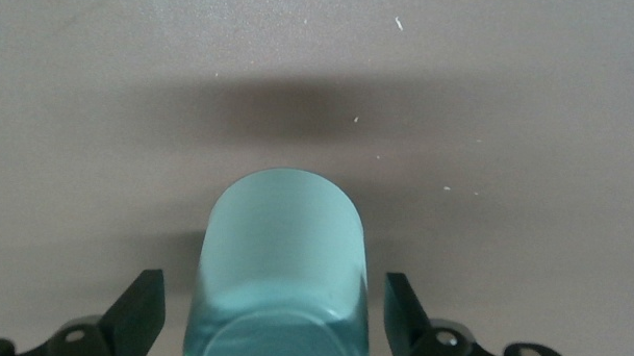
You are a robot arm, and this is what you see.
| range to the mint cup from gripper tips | 5 centimeters |
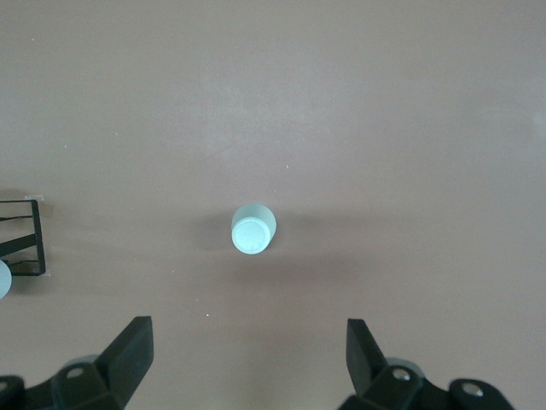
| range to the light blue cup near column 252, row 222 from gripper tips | 32 centimeters |
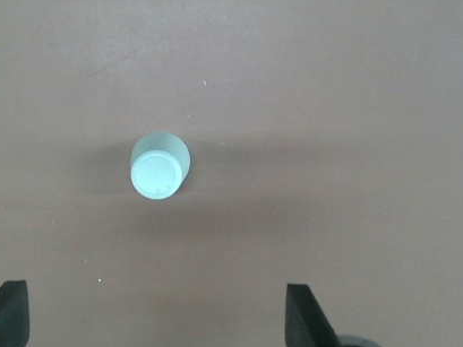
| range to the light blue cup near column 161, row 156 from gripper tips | 31 centimeters |
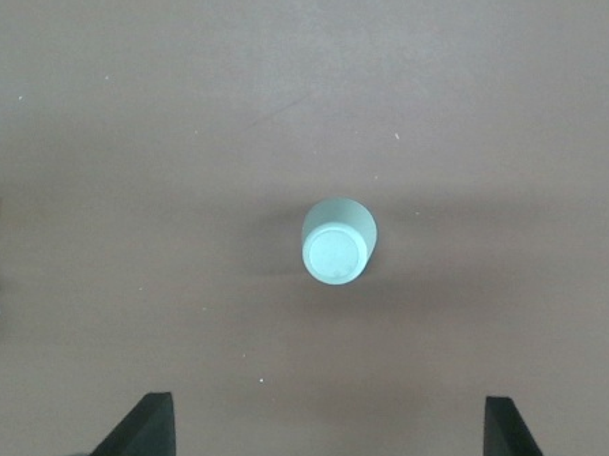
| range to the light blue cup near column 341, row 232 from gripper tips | 29 centimeters |
